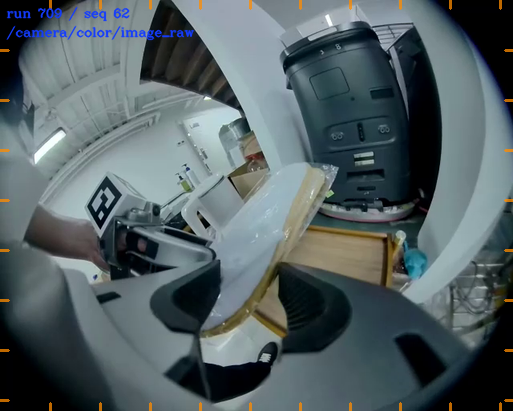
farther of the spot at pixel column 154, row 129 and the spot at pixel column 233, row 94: The spot at pixel column 154, row 129.
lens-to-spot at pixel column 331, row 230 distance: 0.30 meters.
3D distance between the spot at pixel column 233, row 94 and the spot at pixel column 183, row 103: 1.43 meters.
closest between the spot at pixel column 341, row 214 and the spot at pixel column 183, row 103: The spot at pixel column 341, row 214.
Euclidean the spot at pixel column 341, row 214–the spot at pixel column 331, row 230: 0.48 meters.
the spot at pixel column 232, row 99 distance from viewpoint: 1.76 meters.
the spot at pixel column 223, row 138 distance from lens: 1.67 meters.
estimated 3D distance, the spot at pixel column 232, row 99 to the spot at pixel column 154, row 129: 1.80 meters.
